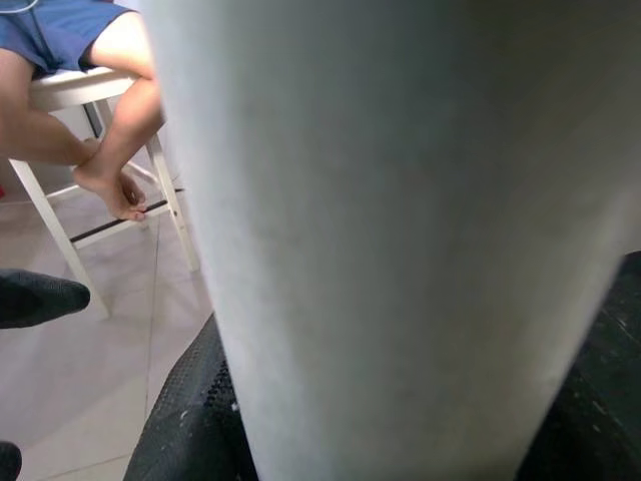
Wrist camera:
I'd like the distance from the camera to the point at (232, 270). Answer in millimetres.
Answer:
61 millimetres
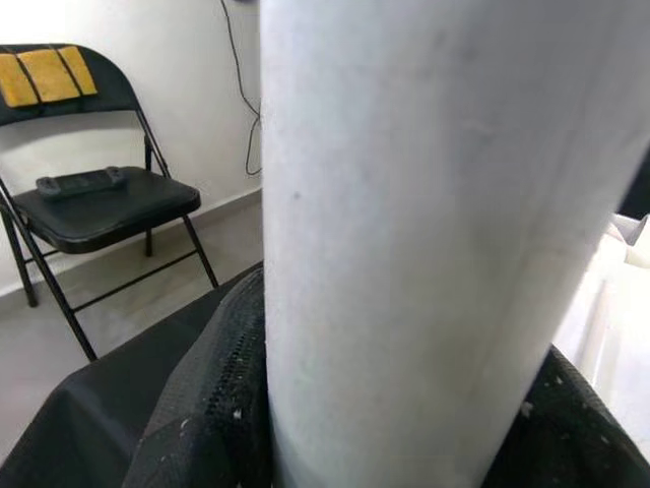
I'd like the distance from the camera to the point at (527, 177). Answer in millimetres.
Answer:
49 millimetres
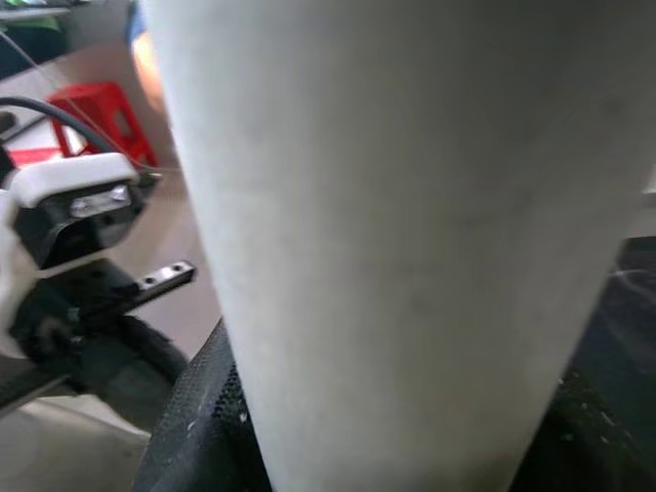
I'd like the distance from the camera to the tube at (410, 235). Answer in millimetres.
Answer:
52 millimetres
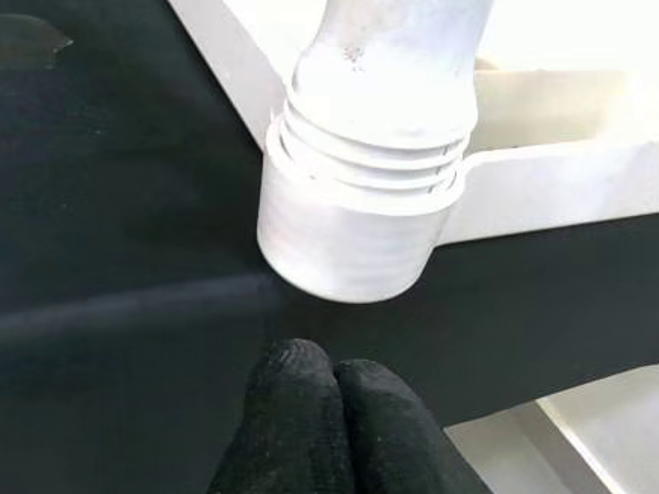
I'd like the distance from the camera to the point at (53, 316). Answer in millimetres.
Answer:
175 millimetres
